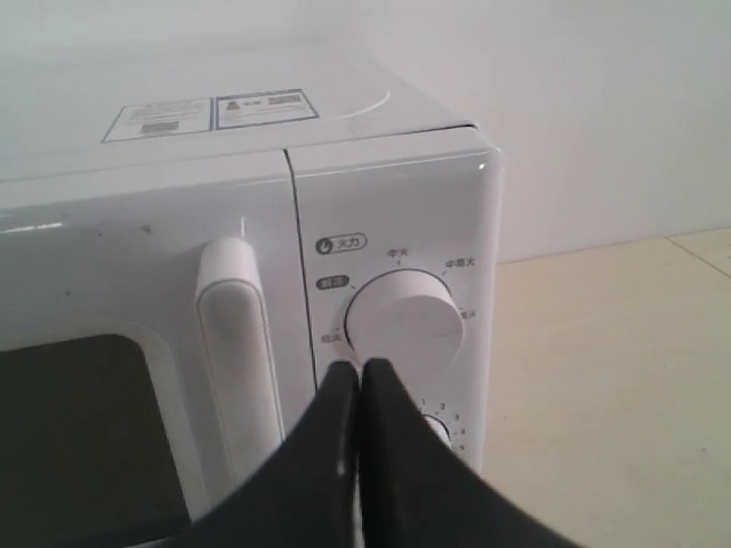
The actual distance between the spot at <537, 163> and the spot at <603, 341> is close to 195 mm.
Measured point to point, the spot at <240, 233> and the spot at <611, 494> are 315 mm apart.
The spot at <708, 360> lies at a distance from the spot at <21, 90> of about 557 mm.
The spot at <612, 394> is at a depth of 454 mm.
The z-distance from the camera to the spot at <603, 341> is 515 mm.
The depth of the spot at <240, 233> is 199 mm.
